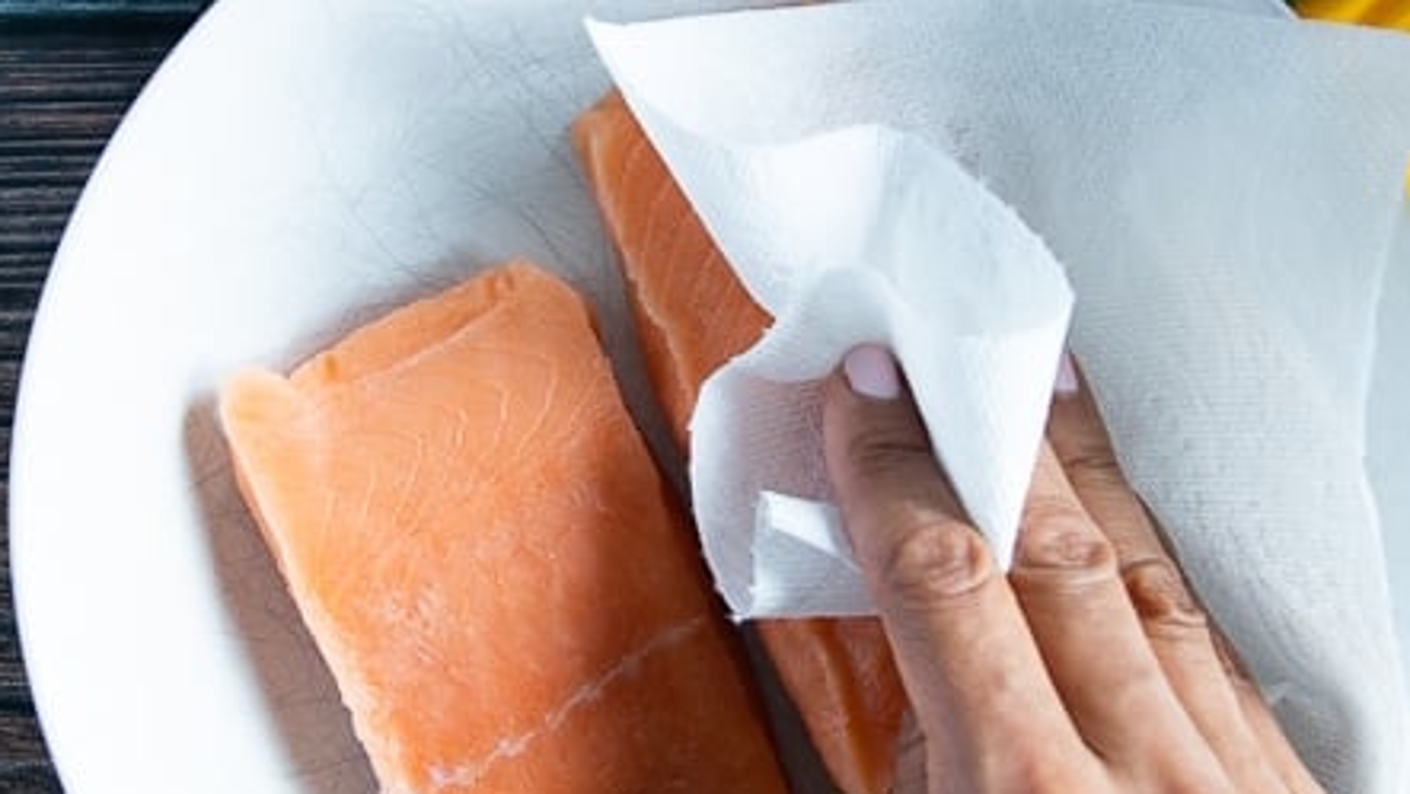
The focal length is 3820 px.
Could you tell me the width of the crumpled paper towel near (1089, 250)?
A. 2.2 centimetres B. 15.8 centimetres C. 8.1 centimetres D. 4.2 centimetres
B

